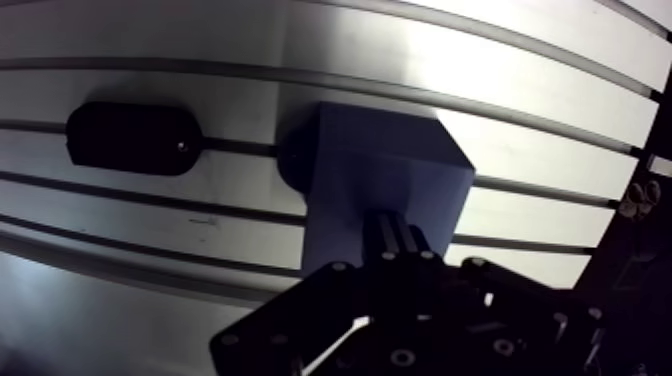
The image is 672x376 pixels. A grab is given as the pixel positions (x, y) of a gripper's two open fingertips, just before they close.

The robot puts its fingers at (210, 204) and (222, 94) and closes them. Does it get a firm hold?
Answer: No

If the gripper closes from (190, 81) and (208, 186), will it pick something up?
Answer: No

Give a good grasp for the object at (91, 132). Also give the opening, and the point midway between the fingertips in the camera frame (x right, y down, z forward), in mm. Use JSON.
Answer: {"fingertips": [[112, 72], [143, 192]], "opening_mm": 88, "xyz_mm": [-130, -38, 232]}

